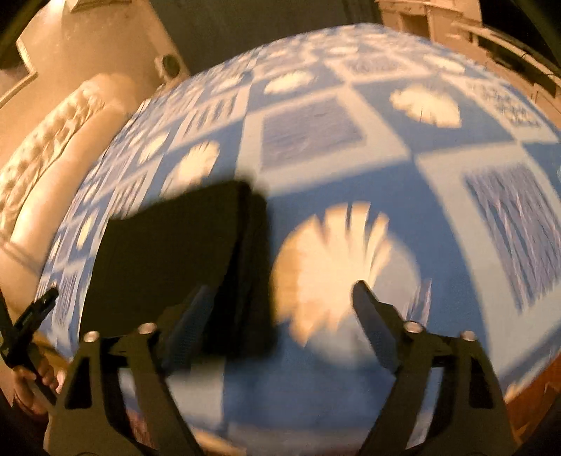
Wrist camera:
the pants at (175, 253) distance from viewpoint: 183 millimetres.
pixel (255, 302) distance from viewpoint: 185 millimetres.
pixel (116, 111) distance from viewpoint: 1086 millimetres.
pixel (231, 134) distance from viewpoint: 381 millimetres.
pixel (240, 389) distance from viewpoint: 142 millimetres.
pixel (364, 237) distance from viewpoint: 186 millimetres.
